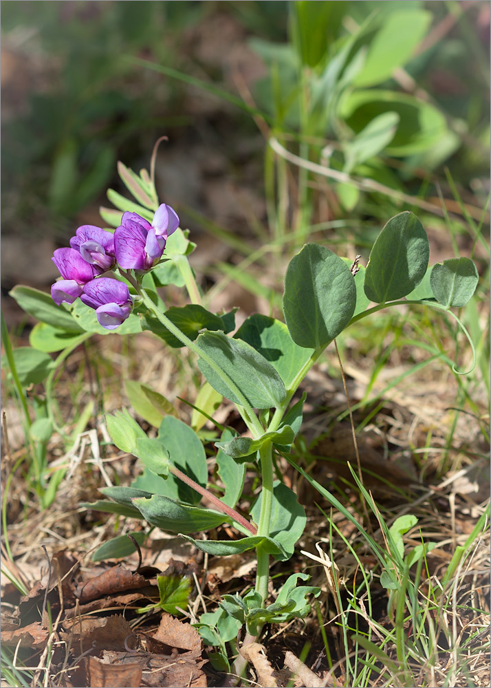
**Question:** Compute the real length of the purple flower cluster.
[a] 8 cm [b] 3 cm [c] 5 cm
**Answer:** [c]

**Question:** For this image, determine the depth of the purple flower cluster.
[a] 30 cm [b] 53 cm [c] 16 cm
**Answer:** [a]

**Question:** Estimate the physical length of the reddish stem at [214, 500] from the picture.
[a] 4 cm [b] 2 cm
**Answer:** [a]

